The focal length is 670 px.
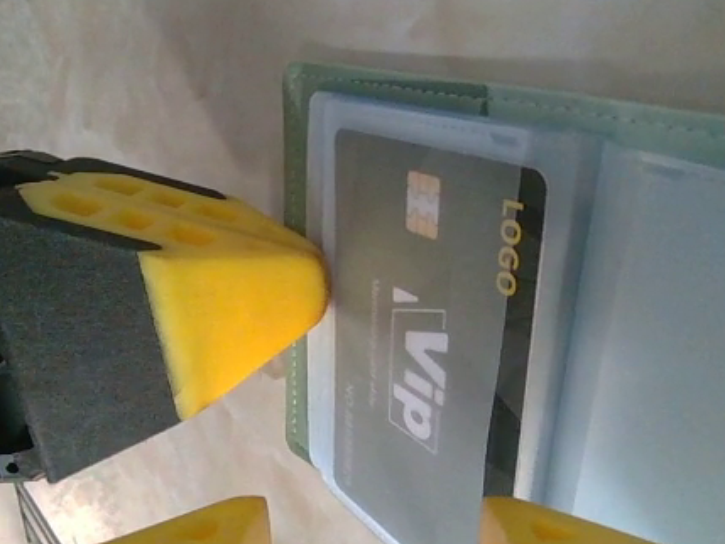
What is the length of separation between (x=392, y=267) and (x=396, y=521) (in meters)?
0.056

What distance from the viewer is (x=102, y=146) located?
0.903 feet

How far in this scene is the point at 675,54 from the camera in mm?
90

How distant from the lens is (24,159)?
0.156 m

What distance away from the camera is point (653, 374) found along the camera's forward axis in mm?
88

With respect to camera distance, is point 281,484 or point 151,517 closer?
point 281,484

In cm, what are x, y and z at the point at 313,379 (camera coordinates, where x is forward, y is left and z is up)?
(15.7, 1.2, -2.5)

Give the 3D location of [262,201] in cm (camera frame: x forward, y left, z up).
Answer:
(18.3, 2.7, 1.9)

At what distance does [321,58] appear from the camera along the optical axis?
5.91 inches

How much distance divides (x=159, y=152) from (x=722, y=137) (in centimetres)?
18.9

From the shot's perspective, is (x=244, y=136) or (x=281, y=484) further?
(x=281, y=484)

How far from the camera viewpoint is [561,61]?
103 mm

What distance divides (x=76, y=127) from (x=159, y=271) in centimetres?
20.9

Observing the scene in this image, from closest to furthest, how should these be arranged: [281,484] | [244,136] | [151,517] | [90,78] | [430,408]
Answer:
[430,408], [244,136], [281,484], [90,78], [151,517]

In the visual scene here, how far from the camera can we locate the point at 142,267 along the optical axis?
0.121 metres

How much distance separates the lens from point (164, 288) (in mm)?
122

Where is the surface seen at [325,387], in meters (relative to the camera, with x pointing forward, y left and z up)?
(0.153, 0.009, -0.027)

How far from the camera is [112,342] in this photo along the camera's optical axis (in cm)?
12.6

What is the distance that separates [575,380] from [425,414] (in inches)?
1.43

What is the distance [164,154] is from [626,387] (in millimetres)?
181

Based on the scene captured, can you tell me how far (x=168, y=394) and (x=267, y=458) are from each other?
9.3 cm

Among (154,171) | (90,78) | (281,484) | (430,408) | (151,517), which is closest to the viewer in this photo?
(430,408)

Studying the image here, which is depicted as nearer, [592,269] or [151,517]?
[592,269]
